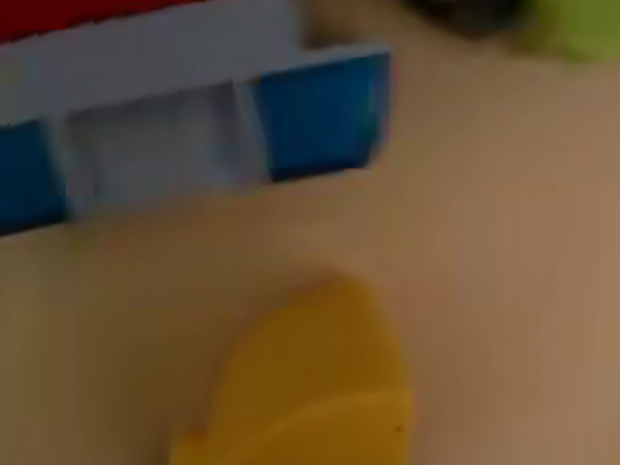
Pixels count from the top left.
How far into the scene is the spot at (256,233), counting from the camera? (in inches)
roughly 3.4 inches
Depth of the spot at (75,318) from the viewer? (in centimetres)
roughly 8.6 centimetres
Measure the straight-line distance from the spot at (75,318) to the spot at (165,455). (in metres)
roughly 0.023 metres
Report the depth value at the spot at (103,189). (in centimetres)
roughly 7.0 centimetres
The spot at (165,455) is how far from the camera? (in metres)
roughly 0.091 metres
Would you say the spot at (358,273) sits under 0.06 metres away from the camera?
no
